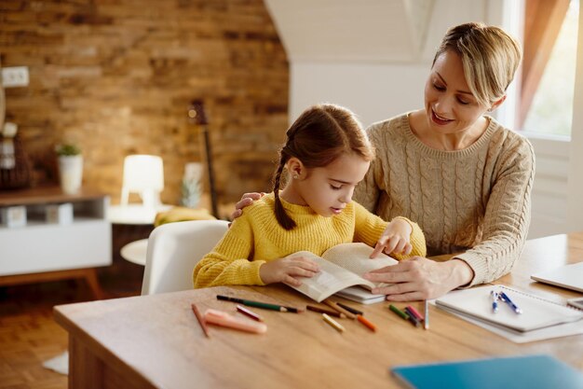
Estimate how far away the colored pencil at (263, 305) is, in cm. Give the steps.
Edges: (215, 297), (301, 311)
Real span across the view: about 16.0 cm
Span in pixels = sqrt((301 - 215)^2 + (311 - 297)^2) = 87 px
Focal length: about 810 px
Distance from the camera = focal length * real span / span in pixels = 810 * 16.0 / 87 = 149.0 cm
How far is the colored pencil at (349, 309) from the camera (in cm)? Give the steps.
Edges: (336, 304), (363, 314)
Real span across the view: about 5.3 cm
Span in pixels = sqrt((363 - 336)^2 + (314 - 304)^2) = 29 px
Distance from the camera = focal length * real span / span in pixels = 810 * 5.3 / 29 = 148.0 cm
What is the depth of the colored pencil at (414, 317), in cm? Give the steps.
Edges: (405, 306), (419, 325)
Real span across the view: about 4.2 cm
Span in pixels = sqrt((419 - 405)^2 + (325 - 306)^2) = 24 px
Distance from the camera = focal length * real span / span in pixels = 810 * 4.2 / 24 = 141.8 cm
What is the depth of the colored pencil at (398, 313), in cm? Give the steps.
Edges: (388, 305), (409, 318)
Real span across the view: about 4.5 cm
Span in pixels = sqrt((409 - 388)^2 + (318 - 305)^2) = 25 px
Distance from the camera = focal length * real span / span in pixels = 810 * 4.5 / 25 = 145.8 cm
